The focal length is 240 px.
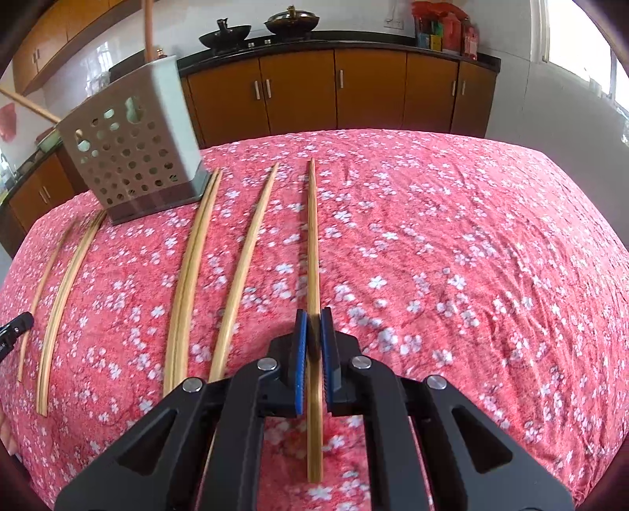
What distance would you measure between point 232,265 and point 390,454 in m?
0.149

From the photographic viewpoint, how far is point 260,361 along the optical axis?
0.259 feet

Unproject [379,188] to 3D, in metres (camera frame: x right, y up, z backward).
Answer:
(0.059, 0.061, -0.211)

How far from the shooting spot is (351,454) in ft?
0.276

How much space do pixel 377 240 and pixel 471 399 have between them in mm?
123

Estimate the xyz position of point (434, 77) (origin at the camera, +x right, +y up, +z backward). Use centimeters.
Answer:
(71.3, 105.9, -101.9)

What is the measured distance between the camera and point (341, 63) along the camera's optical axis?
0.961 meters

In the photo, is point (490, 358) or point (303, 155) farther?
point (303, 155)

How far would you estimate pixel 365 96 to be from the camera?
1.123 metres

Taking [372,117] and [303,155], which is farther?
[372,117]

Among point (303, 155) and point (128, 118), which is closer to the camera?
point (128, 118)

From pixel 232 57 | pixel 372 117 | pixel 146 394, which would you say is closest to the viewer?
pixel 146 394

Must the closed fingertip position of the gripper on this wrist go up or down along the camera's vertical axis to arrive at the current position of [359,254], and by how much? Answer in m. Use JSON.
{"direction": "up", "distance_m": 0.037}

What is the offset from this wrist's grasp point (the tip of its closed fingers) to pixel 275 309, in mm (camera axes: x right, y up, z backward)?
(-24, 5, -9)

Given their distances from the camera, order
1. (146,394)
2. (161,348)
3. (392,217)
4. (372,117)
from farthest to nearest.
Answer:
1. (372,117)
2. (392,217)
3. (161,348)
4. (146,394)

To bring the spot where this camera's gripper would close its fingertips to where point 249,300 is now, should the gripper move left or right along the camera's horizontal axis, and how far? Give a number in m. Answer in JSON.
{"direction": "left", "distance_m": 0.040}

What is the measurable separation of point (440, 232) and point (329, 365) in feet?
0.473

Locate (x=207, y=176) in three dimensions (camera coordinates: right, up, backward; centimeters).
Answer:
(-11.7, 8.7, -23.9)

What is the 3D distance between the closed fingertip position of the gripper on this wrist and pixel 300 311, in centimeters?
1.8

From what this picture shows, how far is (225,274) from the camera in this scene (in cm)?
15.7

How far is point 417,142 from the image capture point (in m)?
0.283

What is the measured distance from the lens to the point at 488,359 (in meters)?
0.104

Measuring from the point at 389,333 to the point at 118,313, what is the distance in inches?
7.54

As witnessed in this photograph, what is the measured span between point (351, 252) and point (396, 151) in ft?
0.575

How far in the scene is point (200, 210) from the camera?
0.199 meters

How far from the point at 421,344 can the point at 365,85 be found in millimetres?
1380

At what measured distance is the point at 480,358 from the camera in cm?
10.5
